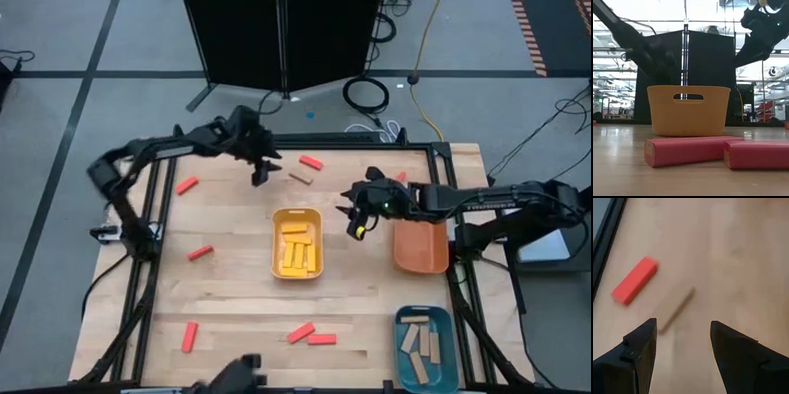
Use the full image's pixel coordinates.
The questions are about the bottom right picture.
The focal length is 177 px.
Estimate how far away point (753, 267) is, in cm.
26.5
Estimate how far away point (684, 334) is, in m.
0.218
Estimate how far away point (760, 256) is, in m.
0.275
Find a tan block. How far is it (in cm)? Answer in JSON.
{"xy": [676, 309], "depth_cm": 23.1}
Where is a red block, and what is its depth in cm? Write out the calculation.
Position in the image: (634, 280)
Edges: (616, 302), (654, 260)
Size in the image = sqrt((654 - 616)^2 + (302 - 260)^2) = 57 px
True size ≈ 7.9 cm
Distance from the camera = focal length * true size / size in the image = 177 * 7.9 / 57 = 24.5 cm
